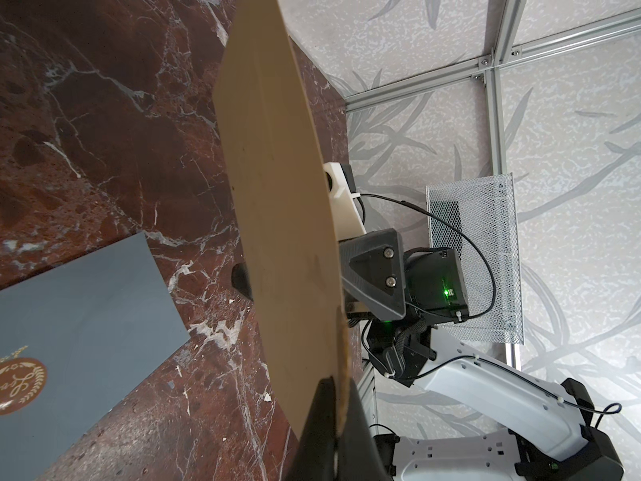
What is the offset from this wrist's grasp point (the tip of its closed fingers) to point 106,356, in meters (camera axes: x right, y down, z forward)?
(-0.173, 0.035, 0.127)

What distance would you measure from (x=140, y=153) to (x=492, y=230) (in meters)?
0.69

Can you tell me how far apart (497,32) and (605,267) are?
54.1 centimetres

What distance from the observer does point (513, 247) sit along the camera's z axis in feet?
2.01

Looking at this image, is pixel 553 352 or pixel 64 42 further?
pixel 553 352

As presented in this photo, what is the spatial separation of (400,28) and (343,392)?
0.68 m

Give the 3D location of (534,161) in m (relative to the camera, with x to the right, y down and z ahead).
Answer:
(0.517, -0.179, 0.617)

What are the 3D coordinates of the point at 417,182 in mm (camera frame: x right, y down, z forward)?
(275, -154, 742)

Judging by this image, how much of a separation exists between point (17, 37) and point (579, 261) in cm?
90.4

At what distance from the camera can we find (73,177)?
212 mm

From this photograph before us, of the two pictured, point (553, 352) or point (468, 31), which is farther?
point (553, 352)

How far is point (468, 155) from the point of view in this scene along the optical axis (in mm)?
681

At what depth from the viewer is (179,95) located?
292mm

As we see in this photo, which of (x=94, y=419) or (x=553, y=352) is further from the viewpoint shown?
(x=553, y=352)

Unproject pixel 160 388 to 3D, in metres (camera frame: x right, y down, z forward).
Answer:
(-0.146, 0.127, 0.257)

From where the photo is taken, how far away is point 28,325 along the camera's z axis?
0.608 ft

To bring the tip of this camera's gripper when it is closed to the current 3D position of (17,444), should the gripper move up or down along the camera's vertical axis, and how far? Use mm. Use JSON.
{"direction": "down", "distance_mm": 68}

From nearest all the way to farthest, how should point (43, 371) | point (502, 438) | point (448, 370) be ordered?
point (43, 371), point (448, 370), point (502, 438)

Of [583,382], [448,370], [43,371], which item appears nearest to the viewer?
[43,371]

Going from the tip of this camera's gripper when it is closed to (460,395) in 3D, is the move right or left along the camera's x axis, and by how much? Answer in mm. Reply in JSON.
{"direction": "right", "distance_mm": 159}

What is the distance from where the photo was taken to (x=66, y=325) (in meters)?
0.20

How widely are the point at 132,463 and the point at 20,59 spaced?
0.29 m

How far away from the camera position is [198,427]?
0.29m

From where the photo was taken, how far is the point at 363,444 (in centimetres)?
6.5

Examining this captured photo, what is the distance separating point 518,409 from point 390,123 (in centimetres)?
69.2

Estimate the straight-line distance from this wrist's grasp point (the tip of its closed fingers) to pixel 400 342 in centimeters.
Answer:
22.5

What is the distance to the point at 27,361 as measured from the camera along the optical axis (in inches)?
7.25
